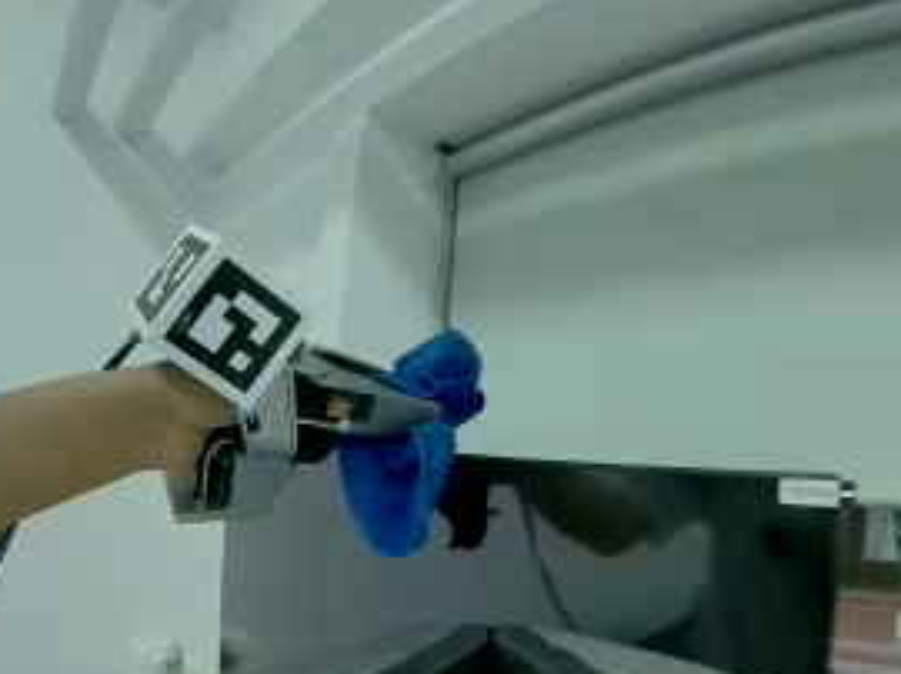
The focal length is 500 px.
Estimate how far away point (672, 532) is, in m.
0.219
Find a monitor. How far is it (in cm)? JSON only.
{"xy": [705, 545], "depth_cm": 20.8}
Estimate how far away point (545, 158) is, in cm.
82.4
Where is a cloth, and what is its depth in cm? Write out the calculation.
Pixel: (408, 452)
Edges: (364, 541), (451, 331)
Size in the image = √((451 − 364)² + (541 − 331)²) = 227 px
True size ≈ 15.6 cm
Depth = focal length × true size ÷ size in the image = 500 × 15.6 ÷ 227 = 34.4 cm
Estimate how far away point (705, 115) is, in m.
0.637
